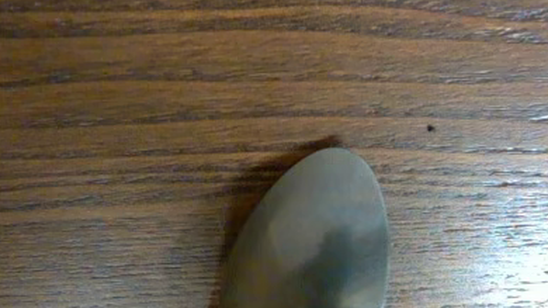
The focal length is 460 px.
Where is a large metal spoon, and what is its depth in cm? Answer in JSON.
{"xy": [302, 293], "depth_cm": 7.9}
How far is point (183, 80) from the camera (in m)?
0.075
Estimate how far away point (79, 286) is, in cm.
8.9
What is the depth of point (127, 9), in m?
0.070
